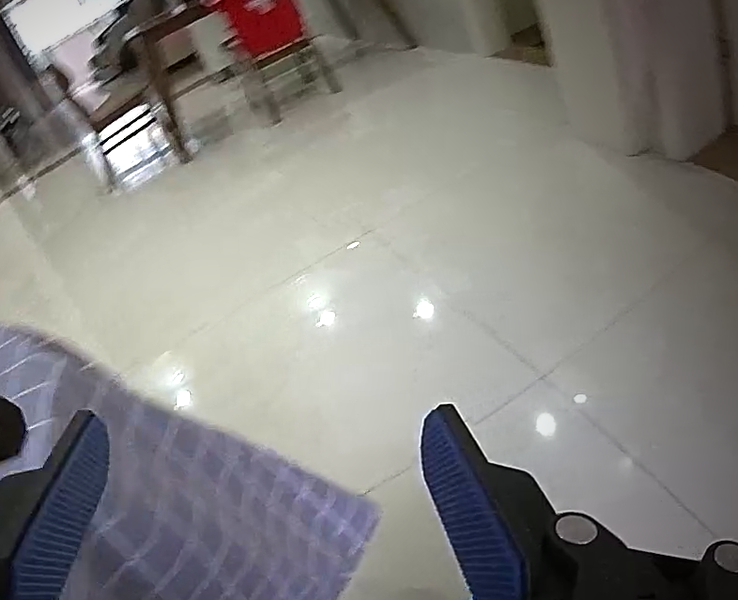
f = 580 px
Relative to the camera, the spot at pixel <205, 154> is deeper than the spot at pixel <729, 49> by 1.51 metres.
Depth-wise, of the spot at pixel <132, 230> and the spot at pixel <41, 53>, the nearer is the spot at pixel <132, 230>.
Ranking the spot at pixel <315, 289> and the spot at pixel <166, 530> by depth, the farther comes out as the spot at pixel <315, 289>.
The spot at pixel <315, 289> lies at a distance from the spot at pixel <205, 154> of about 1.56 metres.
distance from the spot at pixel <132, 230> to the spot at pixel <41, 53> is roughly 3.04 metres
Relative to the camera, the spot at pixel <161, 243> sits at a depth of 2.14 metres.
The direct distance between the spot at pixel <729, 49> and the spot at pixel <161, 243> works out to 2.08 metres.
